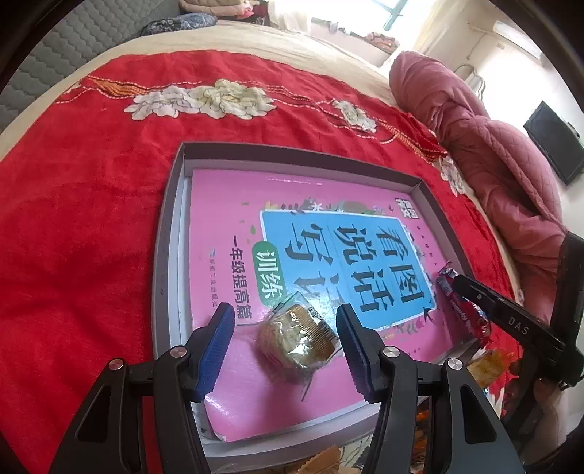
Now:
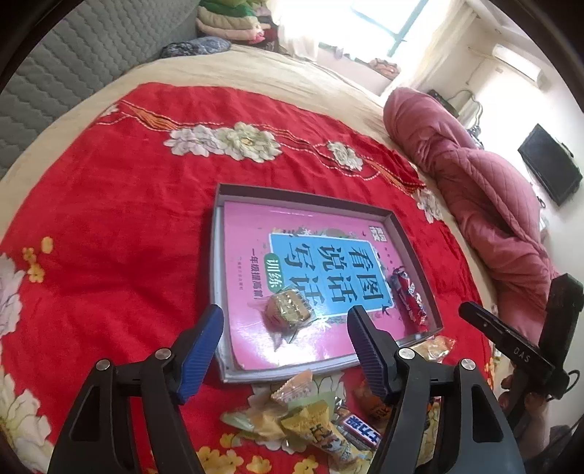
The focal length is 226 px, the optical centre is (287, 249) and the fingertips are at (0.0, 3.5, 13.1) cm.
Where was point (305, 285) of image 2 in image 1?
[320, 290]
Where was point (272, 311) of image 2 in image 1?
[269, 345]
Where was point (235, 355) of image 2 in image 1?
[211, 422]
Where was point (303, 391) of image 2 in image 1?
out of view
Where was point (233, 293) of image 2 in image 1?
[201, 313]
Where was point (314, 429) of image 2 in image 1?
out of view
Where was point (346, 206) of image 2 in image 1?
[365, 171]
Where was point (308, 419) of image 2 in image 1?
out of view
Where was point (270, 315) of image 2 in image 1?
[265, 351]
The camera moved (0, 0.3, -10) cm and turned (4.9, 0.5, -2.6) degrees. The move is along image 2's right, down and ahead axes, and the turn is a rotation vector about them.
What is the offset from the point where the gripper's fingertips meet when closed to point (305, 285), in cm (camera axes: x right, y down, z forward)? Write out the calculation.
Match in image 1: (320, 290)
Lens distortion: small
Without the rotation = (320, 290) rotated by (-4.9, -0.5, 2.6) degrees = (316, 312)
Parallax in y = 312 - 285 = 27 px
Pixels from centre = 312 - 249 = 63 px
Depth = (focal length × move down - pixels from centre × move ahead) / parallax = (226 × 0.3 - 63 × (-10)) / 27 = (67.8 - (-630)) / 27 = 697.8 / 27 = 25.8 cm
Right of the camera = (x - centre x) × depth / focal length = (305 - 287) × 25.8 / 226 = 2.1 cm
Down from the camera = (y - centre y) × depth / focal length = (285 - 249) × 25.8 / 226 = 4.1 cm
From the fingertips = (right, down, depth) - fingertips = (2.1, 4.1, 25.8) - (0.0, 3.5, 13.1) = (2.1, 0.6, 12.7) cm
Is that point where the fingertips would close? no
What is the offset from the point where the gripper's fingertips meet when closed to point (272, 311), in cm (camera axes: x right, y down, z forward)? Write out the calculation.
Match in image 1: (269, 345)
Lens distortion: small
Without the rotation = (269, 345) rotated by (-4.9, -0.5, 2.6) degrees = (261, 368)
Parallax in y = 368 - 311 = 57 px
Pixels from centre = 368 - 249 = 119 px
Depth = (focal length × move down - pixels from centre × move ahead) / parallax = (226 × 0.3 - 119 × (-10)) / 57 = (67.8 - (-1190)) / 57 = 1257.8 / 57 = 22.1 cm
Right of the camera = (x - centre x) × depth / focal length = (272 - 287) × 22.1 / 226 = -1.5 cm
Down from the camera = (y - centre y) × depth / focal length = (311 - 249) × 22.1 / 226 = 6.1 cm
From the fingertips = (right, down, depth) - fingertips = (-1.5, 6.1, 22.1) - (0.0, 3.5, 13.1) = (-1.5, 2.6, 9.0) cm
Is that point where the fingertips would close? no
